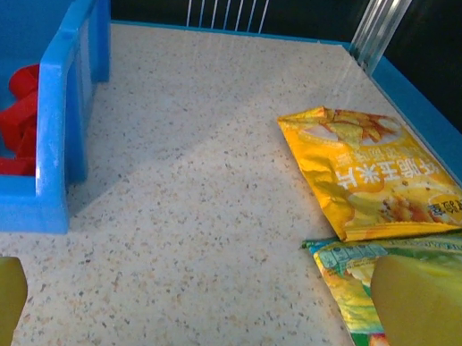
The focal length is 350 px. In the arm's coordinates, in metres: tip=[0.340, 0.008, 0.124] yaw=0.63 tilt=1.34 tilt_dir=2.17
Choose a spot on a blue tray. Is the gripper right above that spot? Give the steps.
Blue tray: at (7, 5)
Where the gripper would land: below the image
Gap right in the image ≈ -0.164 m
Gap up in the image ≈ 0.267 m
Image right, in the arm's axes = (cos(yaw), sin(yaw)) = (cos(0.63), sin(0.63)) = (0.808, 0.589)
Image up, in the arm's axes = (-sin(yaw), cos(yaw)) = (-0.589, 0.808)
Move = gap right × image right + gap up × image up = -0.164 × (0.808, 0.589) + 0.267 × (-0.589, 0.808) = (-0.290, 0.119) m
Target = tip + move = (0.340, 0.008) + (-0.290, 0.119) = (0.050, 0.127) m
Distance to move = √((-0.290)² + 0.119²) = 0.313 m
Lined up (within 0.02 m)? 0.313 ≥ 0.02, so no
